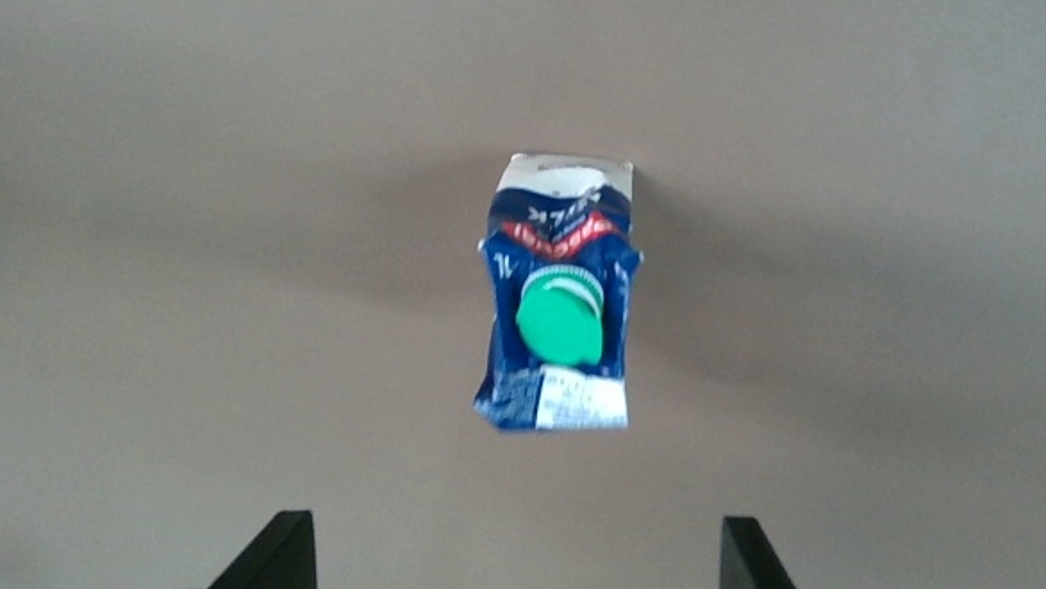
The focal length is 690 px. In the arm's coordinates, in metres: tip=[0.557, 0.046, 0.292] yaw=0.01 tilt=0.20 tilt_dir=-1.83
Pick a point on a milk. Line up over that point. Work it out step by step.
Milk: at (561, 318)
Going straight down, the gripper lands at: (552, 364)
Offset right in the image: about 0.003 m
Offset up in the image: about 0.020 m
Image right, in the arm's axes = (cos(yaw), sin(yaw)) = (cos(0.01), sin(0.01)) = (1.000, 0.010)
Image up, in the arm's axes = (-sin(yaw), cos(yaw)) = (-0.010, 1.000)
Move = offset right * image right + offset up * image up = 0.003 * (1.000, 0.010) + 0.020 * (-0.010, 1.000) = (0.003, 0.020) m
New position = tip + move = (0.557, 0.046) + (0.003, 0.020) = (0.560, 0.066) m
Length of the move = sqrt(0.003^2 + 0.020^2) = 0.02022 m
Lined up to begin with (within 0.02 m)? 0.02022 >= 0.02, so no
